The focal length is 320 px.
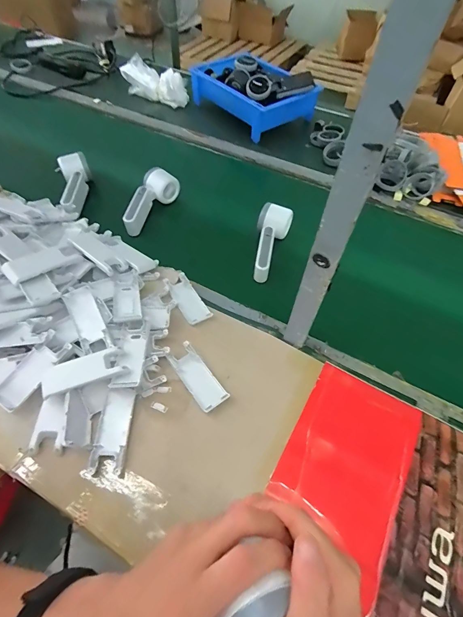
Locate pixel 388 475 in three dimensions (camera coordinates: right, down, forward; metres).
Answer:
(0.190, 0.203, 0.388)

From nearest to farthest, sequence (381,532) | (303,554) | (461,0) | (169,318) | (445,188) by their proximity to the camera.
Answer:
(303,554), (381,532), (169,318), (445,188), (461,0)

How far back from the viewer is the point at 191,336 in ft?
1.56

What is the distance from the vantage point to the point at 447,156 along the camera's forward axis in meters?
0.76

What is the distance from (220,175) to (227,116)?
0.21 meters

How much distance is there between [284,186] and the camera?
3.062 feet

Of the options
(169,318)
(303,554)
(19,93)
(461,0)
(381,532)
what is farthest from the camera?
(461,0)

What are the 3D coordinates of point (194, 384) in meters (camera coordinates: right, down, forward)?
(-0.051, 0.102, 0.432)

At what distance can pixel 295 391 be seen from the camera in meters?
0.44

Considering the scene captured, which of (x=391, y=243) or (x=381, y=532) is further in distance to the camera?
(x=391, y=243)

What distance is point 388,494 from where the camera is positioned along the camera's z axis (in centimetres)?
37.6

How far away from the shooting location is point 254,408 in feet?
1.41

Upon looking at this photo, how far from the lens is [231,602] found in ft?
0.58

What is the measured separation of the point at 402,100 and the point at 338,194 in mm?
80

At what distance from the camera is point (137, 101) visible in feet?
3.13

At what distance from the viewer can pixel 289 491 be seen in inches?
14.54

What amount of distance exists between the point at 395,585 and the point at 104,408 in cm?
37.8

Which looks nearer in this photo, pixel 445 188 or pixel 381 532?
pixel 381 532

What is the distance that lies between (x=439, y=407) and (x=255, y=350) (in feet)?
0.86

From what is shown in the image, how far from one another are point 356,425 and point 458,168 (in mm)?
657

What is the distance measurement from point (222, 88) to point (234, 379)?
0.78m

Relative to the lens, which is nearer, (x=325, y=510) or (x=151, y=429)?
(x=325, y=510)

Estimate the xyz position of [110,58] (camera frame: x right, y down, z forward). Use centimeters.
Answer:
(-40.2, -83.0, 107.7)
